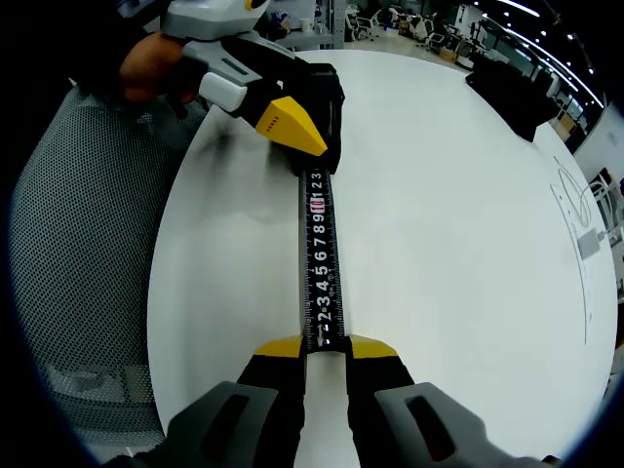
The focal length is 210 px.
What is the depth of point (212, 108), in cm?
24.7
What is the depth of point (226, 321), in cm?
12.9
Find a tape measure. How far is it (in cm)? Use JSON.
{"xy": [324, 321], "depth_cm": 11.6}
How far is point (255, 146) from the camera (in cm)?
19.6
